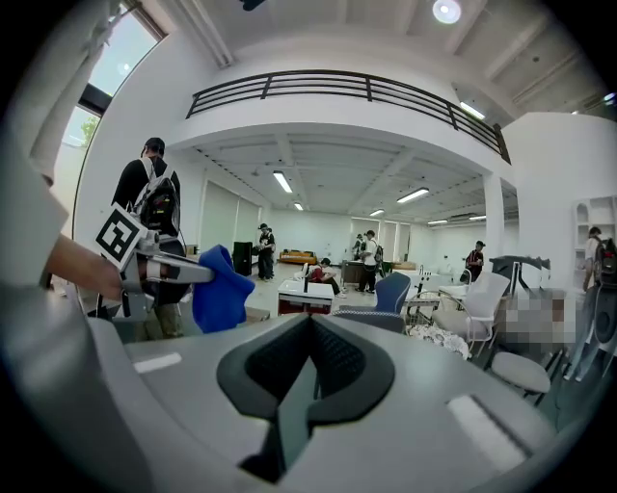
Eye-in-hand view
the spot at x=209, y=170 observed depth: 9.0 feet
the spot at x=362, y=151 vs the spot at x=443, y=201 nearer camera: The spot at x=362, y=151
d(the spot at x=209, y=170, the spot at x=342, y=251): 14.6 feet
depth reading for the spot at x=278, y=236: 16.3 feet
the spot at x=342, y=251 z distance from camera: 15.8 feet
